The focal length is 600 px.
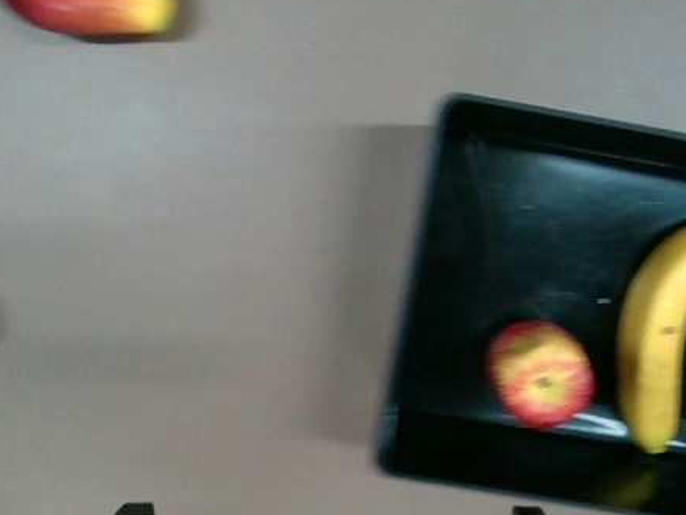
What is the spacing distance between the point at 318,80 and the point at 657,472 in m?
0.386

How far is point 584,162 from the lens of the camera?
1.444ft

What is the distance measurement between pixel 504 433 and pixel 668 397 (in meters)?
0.124

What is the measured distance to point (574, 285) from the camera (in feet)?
1.489

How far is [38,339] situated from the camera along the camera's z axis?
0.494 metres

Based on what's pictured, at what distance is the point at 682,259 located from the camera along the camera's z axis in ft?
1.337

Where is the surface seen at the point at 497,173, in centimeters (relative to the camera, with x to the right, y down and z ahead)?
(11.3, -6.1, 44.6)

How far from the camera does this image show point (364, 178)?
1.494 ft

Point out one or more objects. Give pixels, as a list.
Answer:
- box (413, 288)

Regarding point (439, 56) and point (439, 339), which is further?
point (439, 339)

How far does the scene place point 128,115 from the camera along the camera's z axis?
0.461 meters

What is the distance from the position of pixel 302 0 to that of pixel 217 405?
31.4 centimetres

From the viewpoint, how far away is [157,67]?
0.454 m

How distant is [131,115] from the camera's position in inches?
18.14

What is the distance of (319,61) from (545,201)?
0.633ft

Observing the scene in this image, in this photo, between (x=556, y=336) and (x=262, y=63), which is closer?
(x=556, y=336)

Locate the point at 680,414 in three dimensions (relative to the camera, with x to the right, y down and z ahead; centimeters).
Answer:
(27.2, 12.6, 46.3)

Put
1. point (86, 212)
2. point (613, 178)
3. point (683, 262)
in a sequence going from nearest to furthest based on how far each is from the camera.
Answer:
point (683, 262) → point (613, 178) → point (86, 212)
